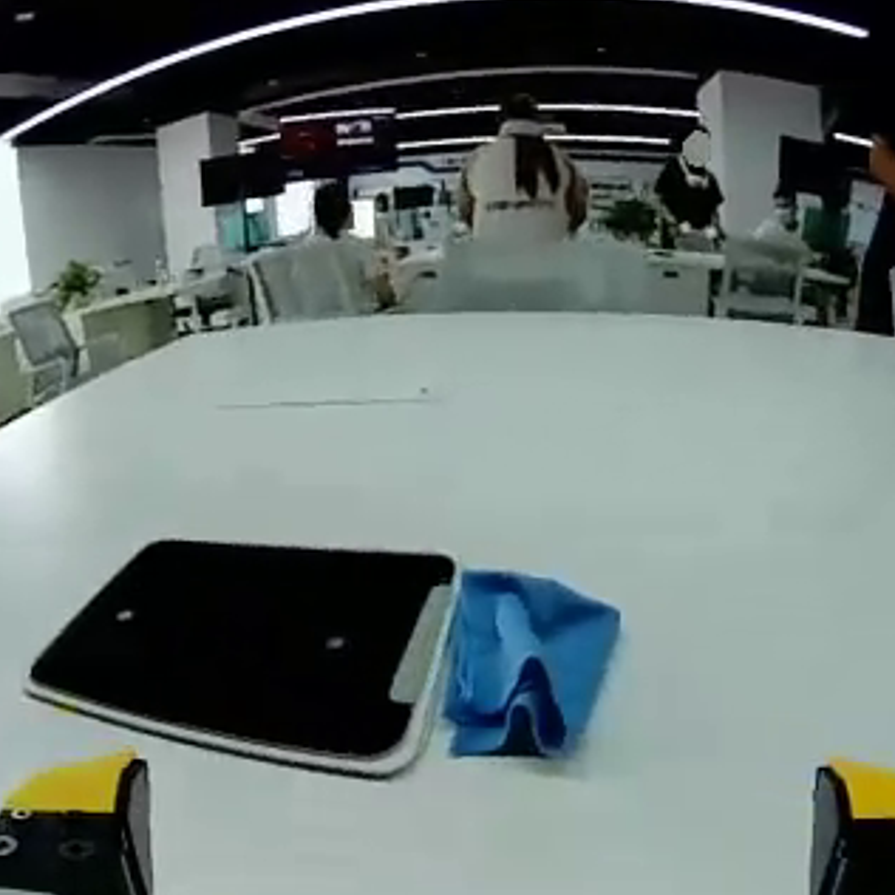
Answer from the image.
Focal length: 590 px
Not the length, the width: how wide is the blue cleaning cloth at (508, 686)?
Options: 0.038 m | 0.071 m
0.071 m

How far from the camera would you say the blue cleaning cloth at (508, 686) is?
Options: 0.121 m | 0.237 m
0.237 m

